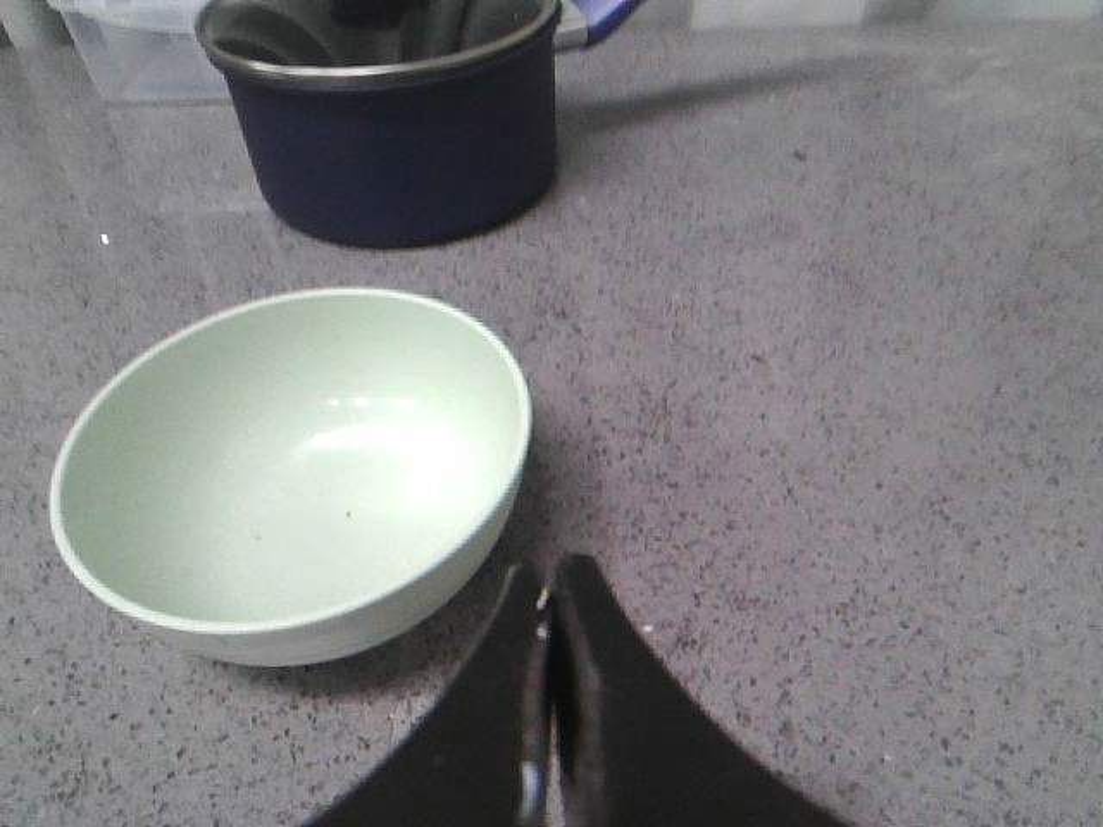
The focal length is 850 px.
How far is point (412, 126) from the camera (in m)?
0.367
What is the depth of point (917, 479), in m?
0.294
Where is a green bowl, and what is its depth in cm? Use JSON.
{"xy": [293, 467], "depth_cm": 30.9}
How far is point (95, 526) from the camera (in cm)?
23.8
